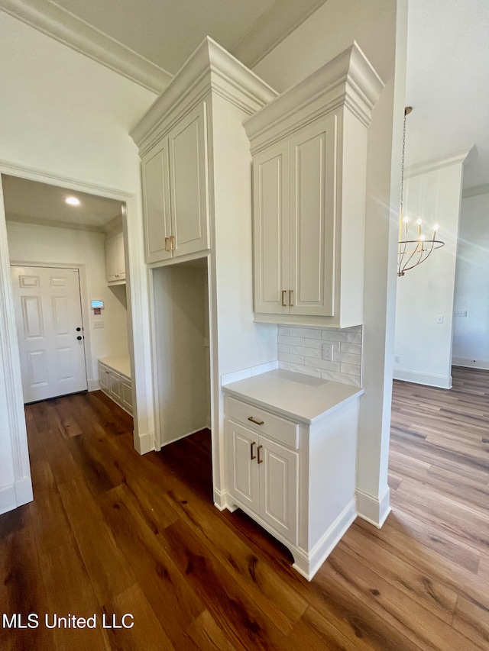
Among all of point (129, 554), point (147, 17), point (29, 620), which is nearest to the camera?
point (29, 620)

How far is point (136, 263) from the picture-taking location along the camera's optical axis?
7.87ft

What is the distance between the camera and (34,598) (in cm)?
130

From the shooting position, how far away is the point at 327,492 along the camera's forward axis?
146 centimetres

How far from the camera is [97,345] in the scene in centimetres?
427

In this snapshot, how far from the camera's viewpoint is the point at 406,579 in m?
1.36

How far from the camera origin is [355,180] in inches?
57.9

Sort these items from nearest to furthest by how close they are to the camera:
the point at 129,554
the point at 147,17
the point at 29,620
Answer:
the point at 29,620 → the point at 129,554 → the point at 147,17

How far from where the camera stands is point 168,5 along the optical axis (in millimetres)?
1799

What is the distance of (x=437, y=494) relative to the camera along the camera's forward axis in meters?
1.94

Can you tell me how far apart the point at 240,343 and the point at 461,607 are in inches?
68.5

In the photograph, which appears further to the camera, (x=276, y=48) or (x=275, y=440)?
(x=276, y=48)

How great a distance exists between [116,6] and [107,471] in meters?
3.56

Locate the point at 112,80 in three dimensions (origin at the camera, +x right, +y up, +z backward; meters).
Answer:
(-1.12, 2.08, -2.18)

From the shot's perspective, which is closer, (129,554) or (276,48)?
(129,554)

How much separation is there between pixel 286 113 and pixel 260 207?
0.53 metres

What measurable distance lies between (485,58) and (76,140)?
11.1 ft

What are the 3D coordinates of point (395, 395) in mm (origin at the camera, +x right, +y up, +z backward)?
(2217, -1033, -3773)

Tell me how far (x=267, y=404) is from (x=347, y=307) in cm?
72

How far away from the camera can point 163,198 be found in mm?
2090

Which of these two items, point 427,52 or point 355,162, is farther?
point 427,52

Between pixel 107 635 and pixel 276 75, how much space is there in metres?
3.61

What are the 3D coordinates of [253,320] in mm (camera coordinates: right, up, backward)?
(66, 34, -1919)
